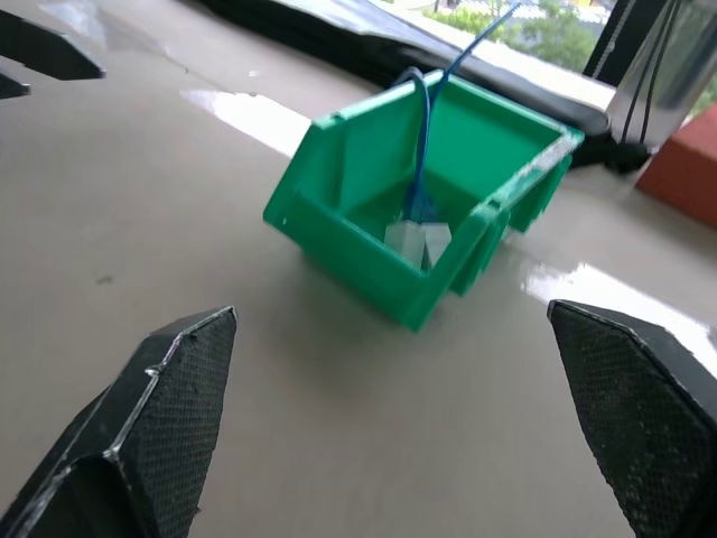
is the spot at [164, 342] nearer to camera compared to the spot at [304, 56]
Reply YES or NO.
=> YES.
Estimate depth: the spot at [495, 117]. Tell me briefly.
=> I'd say 0.336 meters.
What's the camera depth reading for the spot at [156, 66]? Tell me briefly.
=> 0.448 meters from the camera.
